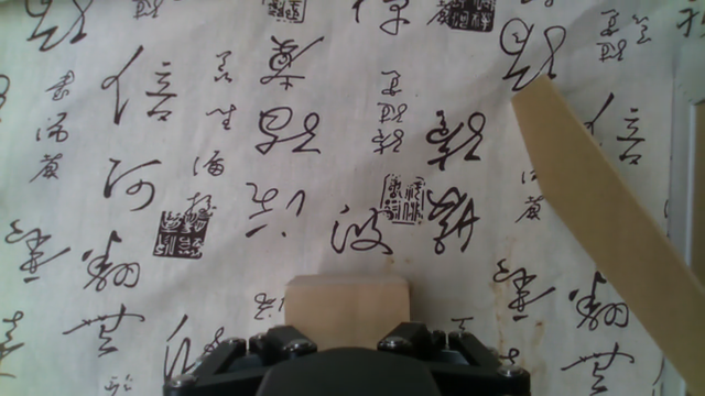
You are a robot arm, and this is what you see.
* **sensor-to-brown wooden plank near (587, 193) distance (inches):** 10.5
